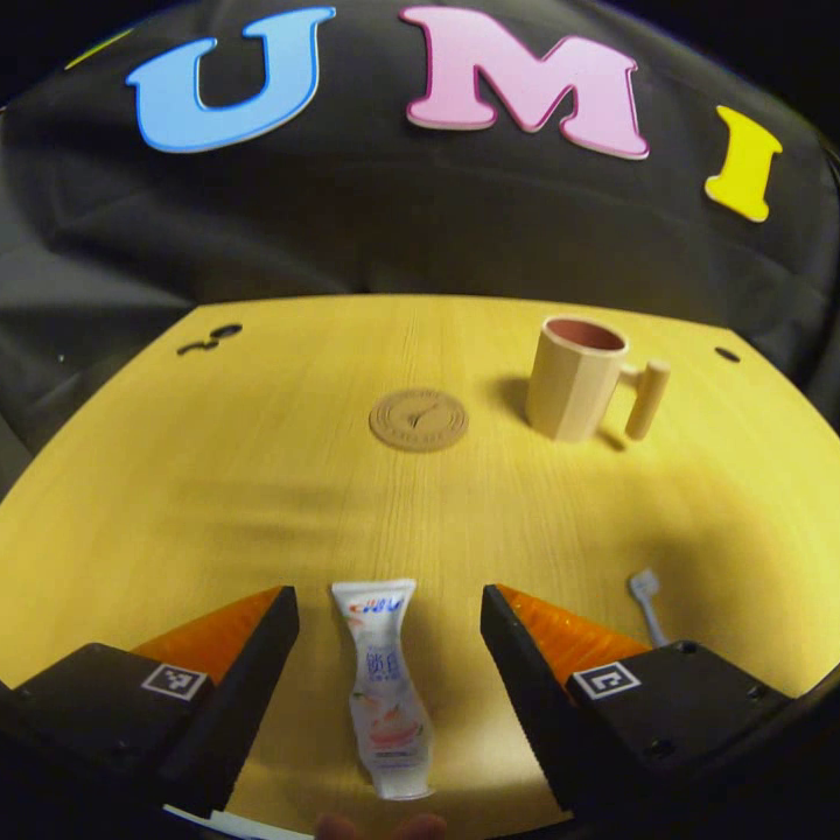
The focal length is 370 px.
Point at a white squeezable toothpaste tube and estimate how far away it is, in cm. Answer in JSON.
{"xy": [382, 688], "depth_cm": 14.4}
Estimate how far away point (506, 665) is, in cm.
10.0
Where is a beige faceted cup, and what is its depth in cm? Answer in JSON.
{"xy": [573, 379], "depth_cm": 28.6}
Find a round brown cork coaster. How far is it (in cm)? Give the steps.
Pixel: (420, 419)
Endpoints: (368, 420), (468, 420)
Size in the image = 468 - 368 = 100 px
Actual size ~ 9.7 cm
Depth = focal length * actual size / size in the image = 370 * 9.7 / 100 = 35.9 cm
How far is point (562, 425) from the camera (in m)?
0.32
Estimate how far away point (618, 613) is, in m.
0.19
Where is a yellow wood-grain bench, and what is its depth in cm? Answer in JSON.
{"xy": [228, 490], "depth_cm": 29.2}
